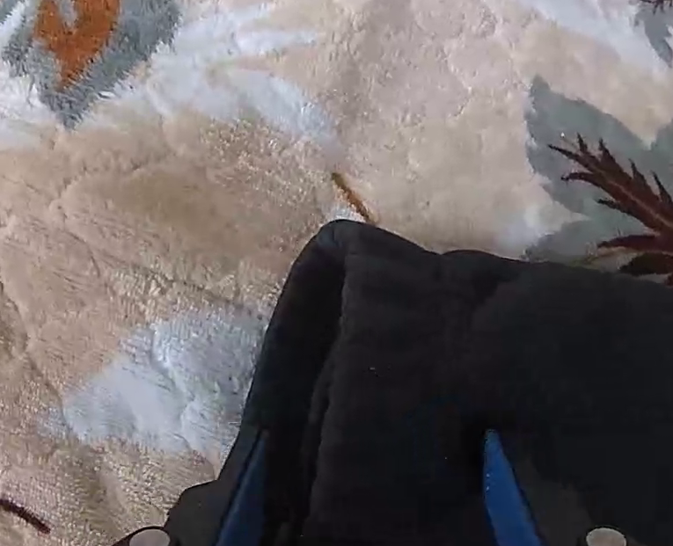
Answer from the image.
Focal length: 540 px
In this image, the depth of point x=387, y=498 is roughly four inches.
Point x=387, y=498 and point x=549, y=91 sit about six inches from each other.
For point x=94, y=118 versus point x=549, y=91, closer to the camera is point x=94, y=118.
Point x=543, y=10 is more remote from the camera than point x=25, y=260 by three inches.
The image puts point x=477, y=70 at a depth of seven inches.
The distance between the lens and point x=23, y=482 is four inches.
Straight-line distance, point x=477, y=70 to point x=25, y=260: six inches.
